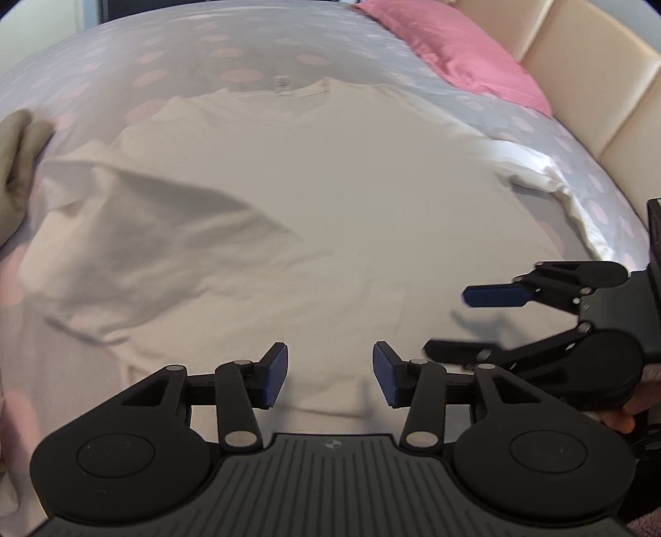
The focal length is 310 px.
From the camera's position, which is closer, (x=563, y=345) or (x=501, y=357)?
(x=563, y=345)

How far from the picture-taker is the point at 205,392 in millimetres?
87

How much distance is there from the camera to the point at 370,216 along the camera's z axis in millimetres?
300

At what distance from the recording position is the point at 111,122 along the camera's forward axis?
0.317m

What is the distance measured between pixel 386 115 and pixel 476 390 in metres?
0.459

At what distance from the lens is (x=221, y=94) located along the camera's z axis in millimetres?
378

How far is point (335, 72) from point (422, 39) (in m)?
0.512

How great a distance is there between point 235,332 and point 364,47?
80.7cm

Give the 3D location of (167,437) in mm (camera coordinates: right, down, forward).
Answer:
(-37, 36, 55)

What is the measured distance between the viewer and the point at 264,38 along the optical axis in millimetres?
582

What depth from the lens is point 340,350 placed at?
0.730 ft

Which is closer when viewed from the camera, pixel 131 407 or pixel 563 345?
pixel 131 407

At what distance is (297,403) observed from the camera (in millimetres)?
197

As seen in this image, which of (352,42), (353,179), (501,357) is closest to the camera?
(501,357)

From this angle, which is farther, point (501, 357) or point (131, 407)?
point (501, 357)

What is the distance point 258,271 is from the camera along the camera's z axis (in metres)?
0.241

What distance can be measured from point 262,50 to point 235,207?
50.5cm

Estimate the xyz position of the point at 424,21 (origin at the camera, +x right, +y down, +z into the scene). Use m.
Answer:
(0.311, -0.857, 0.739)

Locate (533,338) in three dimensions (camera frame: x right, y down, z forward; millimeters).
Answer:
(209, 66, 266)

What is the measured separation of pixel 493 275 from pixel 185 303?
296mm

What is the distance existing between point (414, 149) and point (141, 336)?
393mm

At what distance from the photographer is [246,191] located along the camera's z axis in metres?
0.281

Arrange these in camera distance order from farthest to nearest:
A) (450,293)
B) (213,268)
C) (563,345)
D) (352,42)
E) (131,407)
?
(352,42) > (450,293) > (213,268) > (563,345) > (131,407)
